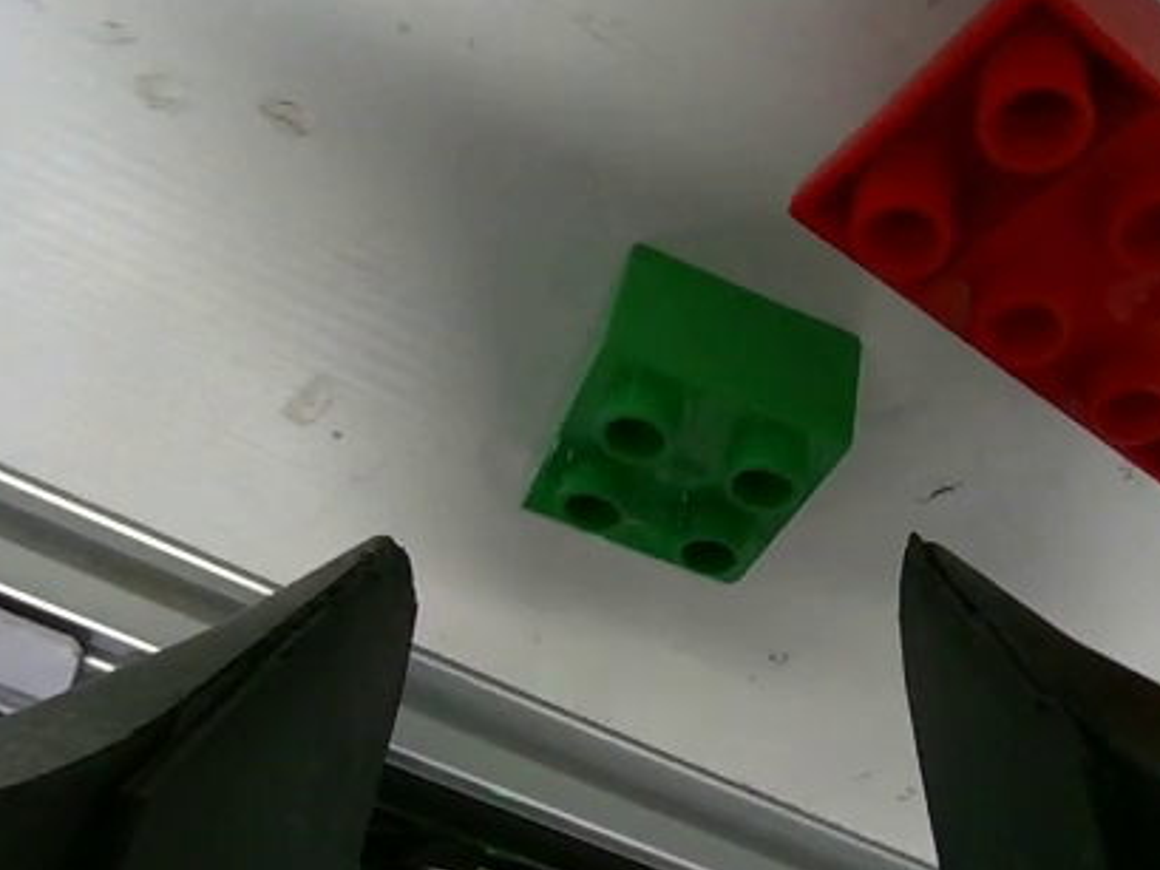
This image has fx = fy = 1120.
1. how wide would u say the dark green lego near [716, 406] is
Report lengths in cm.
3.0 cm
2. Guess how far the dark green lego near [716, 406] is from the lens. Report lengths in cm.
12.9 cm
